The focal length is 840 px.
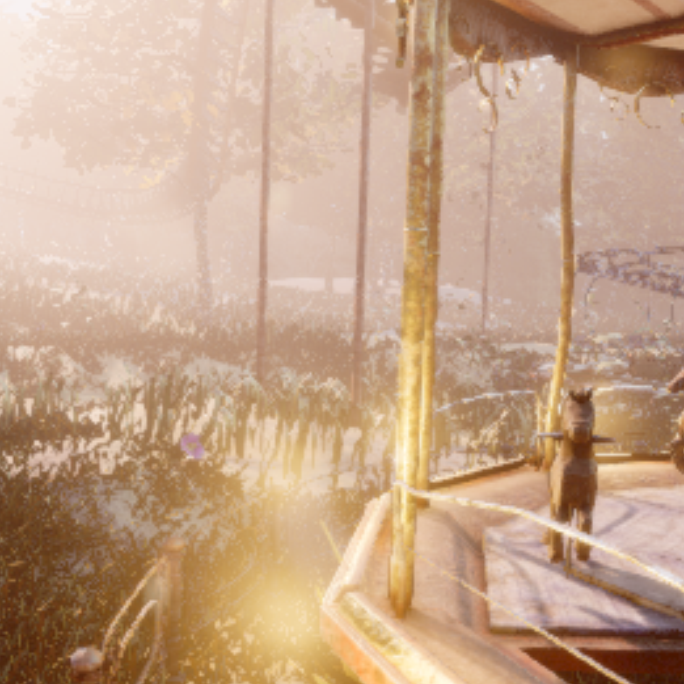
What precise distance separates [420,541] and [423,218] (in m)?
2.06

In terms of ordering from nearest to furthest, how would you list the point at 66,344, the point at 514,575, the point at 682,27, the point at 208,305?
the point at 514,575, the point at 682,27, the point at 66,344, the point at 208,305

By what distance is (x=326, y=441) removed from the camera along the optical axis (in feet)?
46.8

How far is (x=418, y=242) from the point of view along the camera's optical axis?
12.0 ft

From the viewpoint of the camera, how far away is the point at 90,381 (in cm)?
2122

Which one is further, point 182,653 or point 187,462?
point 187,462

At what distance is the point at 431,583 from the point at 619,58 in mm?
5161

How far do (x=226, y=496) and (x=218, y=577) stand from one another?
2.40m

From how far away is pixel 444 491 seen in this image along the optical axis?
621cm

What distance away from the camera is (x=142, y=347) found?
2405cm

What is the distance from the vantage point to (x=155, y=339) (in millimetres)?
24772

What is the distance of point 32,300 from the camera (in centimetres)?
2991

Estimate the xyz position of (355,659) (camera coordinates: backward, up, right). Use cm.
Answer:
(-336, -128, 3)

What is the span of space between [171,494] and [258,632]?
3206mm

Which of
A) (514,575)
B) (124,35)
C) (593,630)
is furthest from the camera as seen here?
(124,35)

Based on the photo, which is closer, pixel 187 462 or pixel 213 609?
pixel 213 609

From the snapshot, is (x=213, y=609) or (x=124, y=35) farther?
(x=124, y=35)

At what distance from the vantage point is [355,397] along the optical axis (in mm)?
16204

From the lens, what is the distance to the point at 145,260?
230 ft

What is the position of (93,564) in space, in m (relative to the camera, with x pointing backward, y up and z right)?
(-8.00, -2.23, -2.52)

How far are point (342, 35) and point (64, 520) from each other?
2889 inches

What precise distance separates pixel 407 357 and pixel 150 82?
3237 centimetres

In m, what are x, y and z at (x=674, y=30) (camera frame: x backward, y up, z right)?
(-6.34, 2.17, 2.26)
